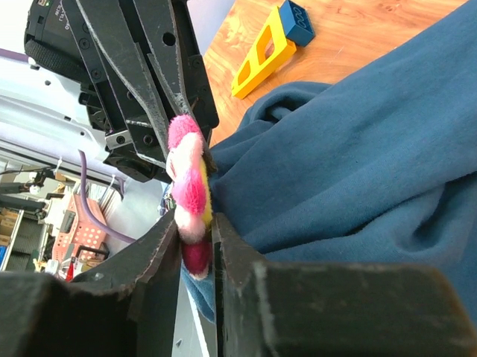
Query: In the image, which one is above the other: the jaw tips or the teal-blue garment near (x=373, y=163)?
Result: The teal-blue garment near (x=373, y=163)
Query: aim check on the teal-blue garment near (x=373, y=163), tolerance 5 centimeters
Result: No
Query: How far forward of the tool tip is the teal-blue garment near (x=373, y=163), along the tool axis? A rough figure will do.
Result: Around 2 centimeters
